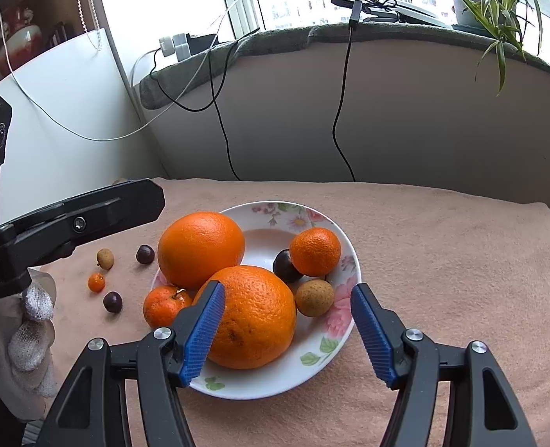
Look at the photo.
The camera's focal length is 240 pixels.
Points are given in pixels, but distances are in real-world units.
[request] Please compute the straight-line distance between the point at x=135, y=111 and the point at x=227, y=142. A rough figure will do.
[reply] 12 inches
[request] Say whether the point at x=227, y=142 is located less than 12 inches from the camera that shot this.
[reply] No
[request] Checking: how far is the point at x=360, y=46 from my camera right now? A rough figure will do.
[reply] 10 inches
